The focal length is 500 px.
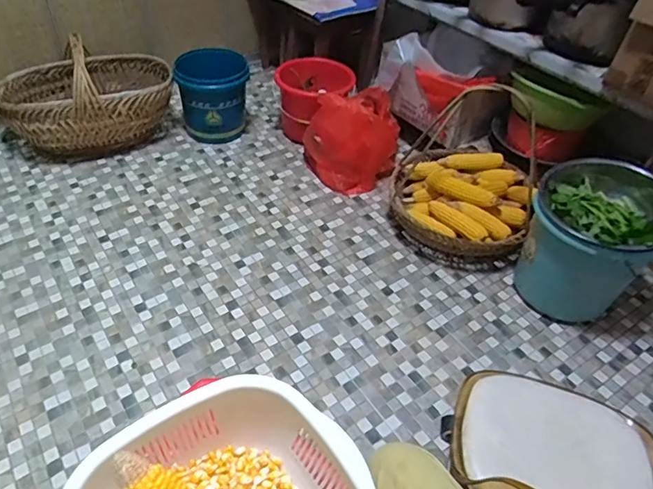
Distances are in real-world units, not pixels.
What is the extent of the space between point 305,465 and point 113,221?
3.832ft

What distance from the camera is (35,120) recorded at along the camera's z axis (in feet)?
4.814

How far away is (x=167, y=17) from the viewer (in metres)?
1.891

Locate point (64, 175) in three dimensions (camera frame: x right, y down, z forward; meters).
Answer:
(-0.866, -0.229, 1.582)

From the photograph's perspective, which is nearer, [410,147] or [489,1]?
[489,1]

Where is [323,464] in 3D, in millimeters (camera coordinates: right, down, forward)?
(-4, 230, 521)

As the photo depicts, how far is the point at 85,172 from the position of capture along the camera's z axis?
63.08 inches

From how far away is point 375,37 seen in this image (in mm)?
1892

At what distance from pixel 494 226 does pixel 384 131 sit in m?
0.443

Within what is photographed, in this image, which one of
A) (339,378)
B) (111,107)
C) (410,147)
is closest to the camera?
(339,378)

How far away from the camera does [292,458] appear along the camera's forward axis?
546mm

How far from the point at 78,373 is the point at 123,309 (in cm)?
19.6

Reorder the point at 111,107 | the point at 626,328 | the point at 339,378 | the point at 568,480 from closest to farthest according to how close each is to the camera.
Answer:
1. the point at 568,480
2. the point at 339,378
3. the point at 626,328
4. the point at 111,107

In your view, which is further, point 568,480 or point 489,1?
point 489,1

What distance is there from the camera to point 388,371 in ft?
3.994

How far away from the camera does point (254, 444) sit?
1.868ft

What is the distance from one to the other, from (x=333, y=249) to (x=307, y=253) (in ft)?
0.266

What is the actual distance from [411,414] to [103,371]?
71.8cm

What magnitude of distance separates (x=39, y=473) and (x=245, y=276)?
0.659m

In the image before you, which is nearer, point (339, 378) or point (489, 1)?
point (339, 378)

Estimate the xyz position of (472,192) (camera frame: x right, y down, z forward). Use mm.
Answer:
(411, -147, 1450)

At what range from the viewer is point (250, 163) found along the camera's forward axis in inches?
68.14

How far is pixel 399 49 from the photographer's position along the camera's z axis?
1.643 m
